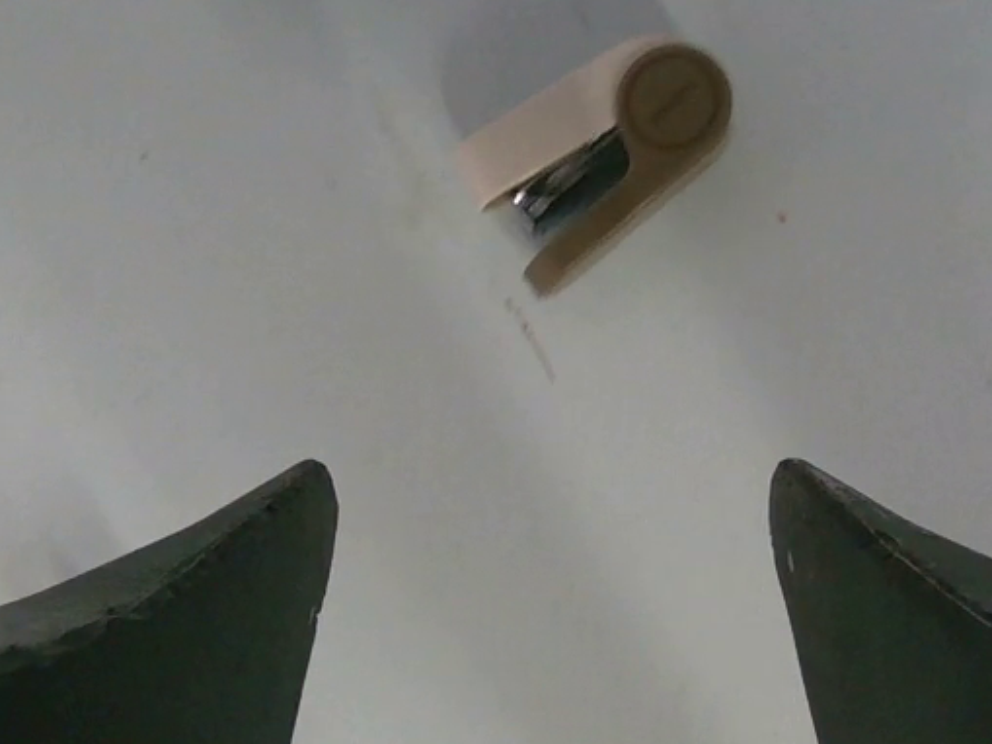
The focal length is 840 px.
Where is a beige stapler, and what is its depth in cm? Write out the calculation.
Position in the image: (610, 137)
Endpoints: (518, 210), (728, 80)
Span in pixels = √((728 - 518)² + (210 - 80)²) = 247 px
Physical span ≈ 6.1 cm
Distance from the camera = focal length × physical span / span in pixels = 840 × 6.1 / 247 = 20.7 cm
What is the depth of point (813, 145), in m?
0.209
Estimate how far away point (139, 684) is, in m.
0.081
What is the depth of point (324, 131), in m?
0.233
